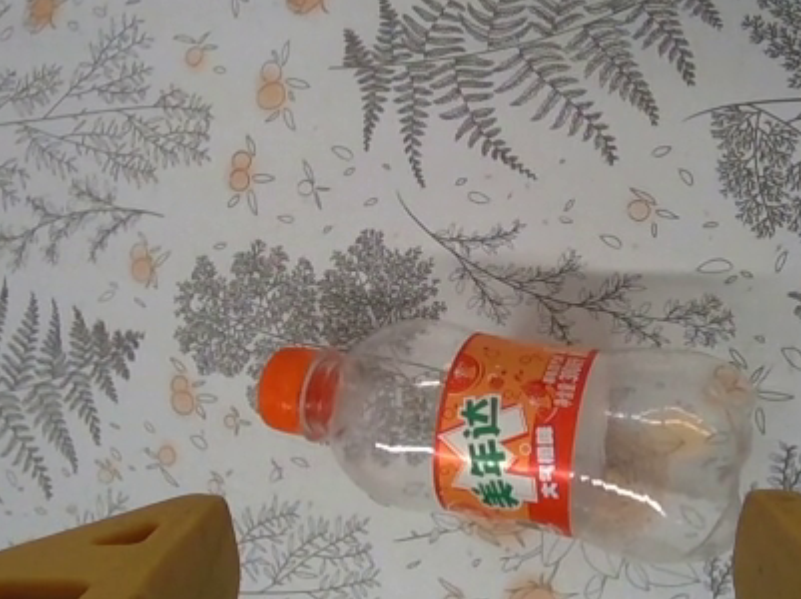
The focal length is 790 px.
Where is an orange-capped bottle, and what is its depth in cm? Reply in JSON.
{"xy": [610, 448], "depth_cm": 23.7}
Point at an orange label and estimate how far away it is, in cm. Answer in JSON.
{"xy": [512, 396], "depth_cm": 22.7}
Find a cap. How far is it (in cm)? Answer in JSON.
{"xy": [282, 382], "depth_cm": 26.5}
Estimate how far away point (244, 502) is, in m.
0.318
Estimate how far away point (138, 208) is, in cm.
34.0
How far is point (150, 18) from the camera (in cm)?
34.1
